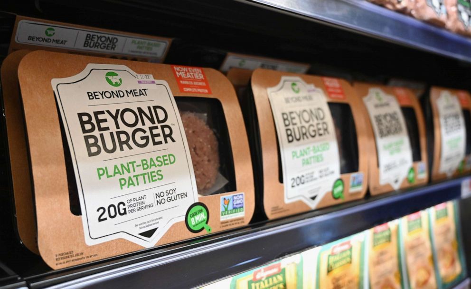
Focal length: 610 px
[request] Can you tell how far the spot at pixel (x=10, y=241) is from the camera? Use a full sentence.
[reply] From the look of it, the spot at pixel (x=10, y=241) is 516mm from the camera.
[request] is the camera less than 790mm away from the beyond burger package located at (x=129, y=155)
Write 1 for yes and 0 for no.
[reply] 1
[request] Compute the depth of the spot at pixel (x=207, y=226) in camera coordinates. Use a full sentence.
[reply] In camera coordinates, the spot at pixel (x=207, y=226) has a depth of 560mm.
